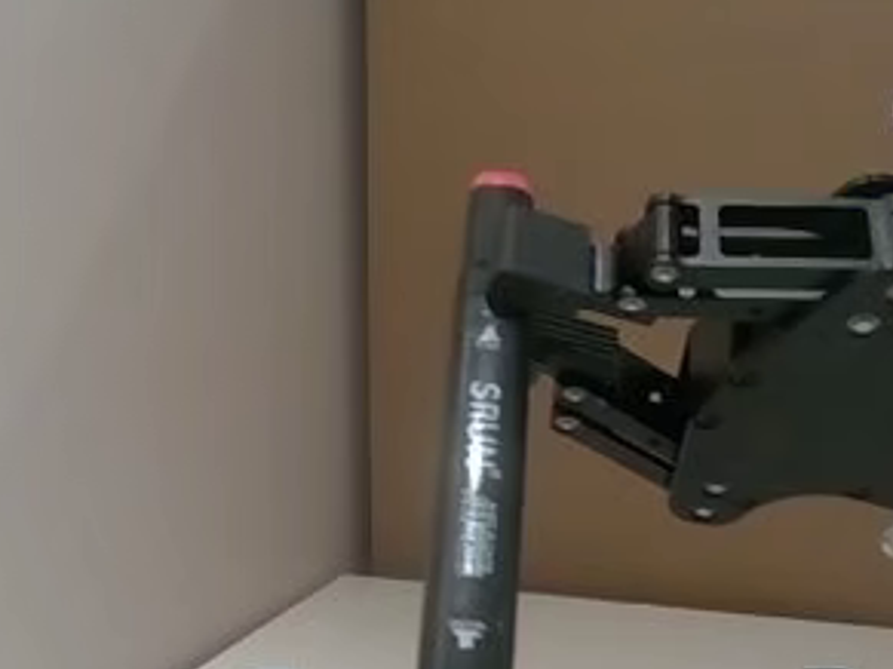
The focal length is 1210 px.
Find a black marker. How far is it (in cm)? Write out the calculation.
Location: (480, 526)
Edges: (431, 564), (516, 570)
Size in pixels = √((516 - 431)² + (570 - 564)²) = 85 px
True size ≈ 1.4 cm
Distance = focal length · true size / size in pixels = 1210 · 1.4 / 85 = 19.9 cm
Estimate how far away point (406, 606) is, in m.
0.804
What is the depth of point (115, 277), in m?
0.587
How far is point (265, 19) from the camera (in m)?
0.704
